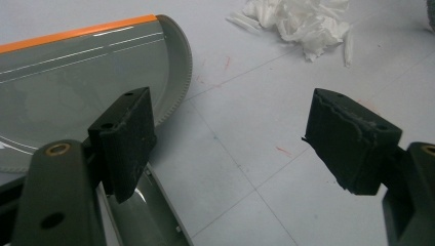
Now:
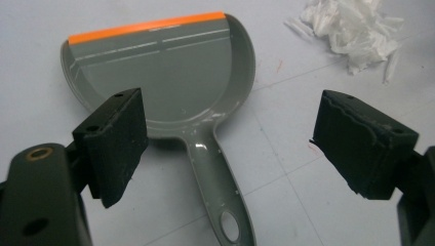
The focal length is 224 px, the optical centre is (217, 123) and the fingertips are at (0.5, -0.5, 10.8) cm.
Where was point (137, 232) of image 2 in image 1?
out of view
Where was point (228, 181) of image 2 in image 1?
[166, 216]
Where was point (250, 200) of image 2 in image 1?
[212, 233]
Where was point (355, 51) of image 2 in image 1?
[307, 35]
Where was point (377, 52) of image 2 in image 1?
[330, 34]
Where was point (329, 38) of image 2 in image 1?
[278, 27]
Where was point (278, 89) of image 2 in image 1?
[230, 88]
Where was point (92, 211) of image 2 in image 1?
out of view
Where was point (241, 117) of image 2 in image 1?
[187, 126]
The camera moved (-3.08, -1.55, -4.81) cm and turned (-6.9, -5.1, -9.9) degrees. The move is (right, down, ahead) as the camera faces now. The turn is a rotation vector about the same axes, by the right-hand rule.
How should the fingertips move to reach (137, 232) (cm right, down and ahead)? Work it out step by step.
In image 1: out of view, so can't triangulate
Estimated depth ≈ 17.6 cm
Right of the camera = (x - centre x) · depth / focal length = (137 - 217) · 17.6 / 224 = -6.3 cm
Down from the camera = (y - centre y) · depth / focal length = (232 - 123) · 17.6 / 224 = 8.6 cm
From the fingertips = (right, down, depth) - fingertips = (-6.3, 8.6, 17.6) - (0.5, -0.5, 10.8) = (-6.8, 9.1, 6.8) cm
Between the fingers? no
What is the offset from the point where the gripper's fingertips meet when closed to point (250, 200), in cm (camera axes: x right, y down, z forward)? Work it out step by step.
In image 1: (212, 233)
Lens distortion: small
Without the rotation = (212, 233) rotated by (6.9, 5.1, 9.9) degrees = (216, 201)
Shift in x = 216 - 250 = -34 px
Pixels from centre = 216 - 217 = -1 px
Depth = (focal length · move right - pixels from centre · move ahead) / shift = (224 · (-3.08) - (-1) · (-4.81)) / (-34) = (-689.92 - 4.81) / (-34) = -694.73 / (-34) = 20.4 cm
Right of the camera = (x - centre x) · depth / focal length = (250 - 217) · 20.4 / 224 = 3.0 cm
Down from the camera = (y - centre y) · depth / focal length = (200 - 123) · 20.4 / 224 = 7.0 cm
From the fingertips = (right, down, depth) - fingertips = (3.0, 7.0, 20.4) - (0.5, -0.5, 10.8) = (2.5, 7.5, 9.6) cm
Between the fingers? no
